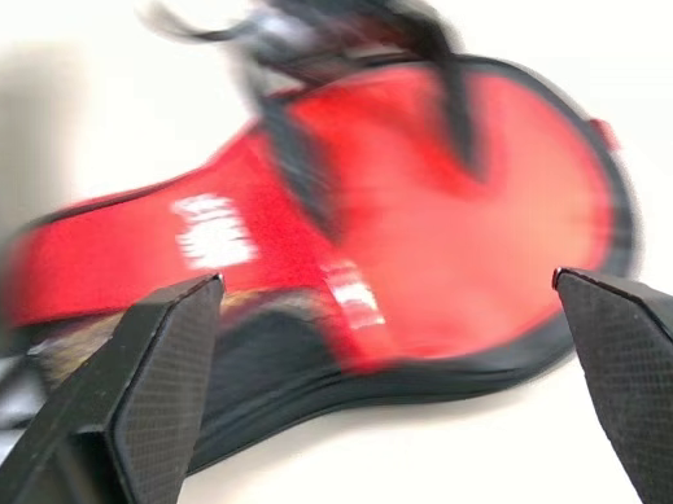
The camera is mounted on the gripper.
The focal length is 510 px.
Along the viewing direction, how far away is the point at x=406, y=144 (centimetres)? approx. 24.2 centimetres
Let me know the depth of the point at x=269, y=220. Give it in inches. approx. 8.6 inches
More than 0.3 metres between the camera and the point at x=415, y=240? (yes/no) no
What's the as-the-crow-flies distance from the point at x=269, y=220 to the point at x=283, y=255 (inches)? approx. 0.7 inches
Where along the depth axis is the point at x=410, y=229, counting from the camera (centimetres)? approx. 22.8 centimetres
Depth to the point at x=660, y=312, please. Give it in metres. approx. 0.075 metres
